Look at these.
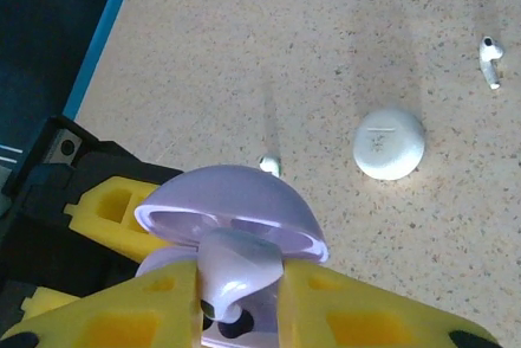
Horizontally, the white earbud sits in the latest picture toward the right.
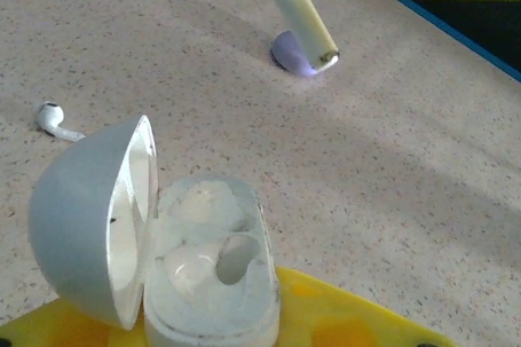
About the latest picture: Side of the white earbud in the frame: left.
